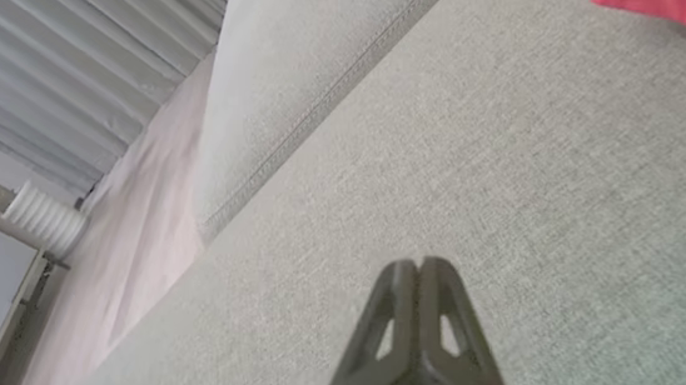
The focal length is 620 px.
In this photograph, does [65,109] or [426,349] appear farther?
[65,109]

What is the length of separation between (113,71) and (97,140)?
0.464 m

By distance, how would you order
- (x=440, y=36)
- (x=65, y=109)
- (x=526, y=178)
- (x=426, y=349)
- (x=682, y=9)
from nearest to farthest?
(x=426, y=349) → (x=682, y=9) → (x=526, y=178) → (x=440, y=36) → (x=65, y=109)

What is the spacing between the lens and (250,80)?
70.5cm

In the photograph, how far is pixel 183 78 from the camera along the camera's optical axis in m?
3.860

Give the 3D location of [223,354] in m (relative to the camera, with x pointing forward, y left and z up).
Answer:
(0.292, 0.055, -0.076)

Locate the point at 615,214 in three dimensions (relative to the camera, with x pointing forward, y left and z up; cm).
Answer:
(16.5, -7.6, -0.6)

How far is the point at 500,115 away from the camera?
233mm

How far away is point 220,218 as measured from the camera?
2.109 ft

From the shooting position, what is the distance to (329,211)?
0.298m

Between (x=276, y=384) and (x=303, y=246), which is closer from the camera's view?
(x=276, y=384)

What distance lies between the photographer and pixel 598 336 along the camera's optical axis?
14.7 cm

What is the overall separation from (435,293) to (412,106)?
0.710 feet

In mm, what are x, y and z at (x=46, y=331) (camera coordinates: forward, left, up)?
(2710, 1241, -593)

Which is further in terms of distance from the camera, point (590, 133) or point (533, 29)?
point (533, 29)

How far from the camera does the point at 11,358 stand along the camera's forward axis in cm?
284.4

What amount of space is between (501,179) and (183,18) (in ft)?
12.285

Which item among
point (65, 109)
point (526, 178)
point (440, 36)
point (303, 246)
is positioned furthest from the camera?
point (65, 109)

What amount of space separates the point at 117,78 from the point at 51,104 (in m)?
0.424

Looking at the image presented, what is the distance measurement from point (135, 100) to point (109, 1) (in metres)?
0.577

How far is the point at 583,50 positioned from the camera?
0.218 m

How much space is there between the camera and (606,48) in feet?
0.685

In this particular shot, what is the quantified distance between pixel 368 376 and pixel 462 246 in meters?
0.132
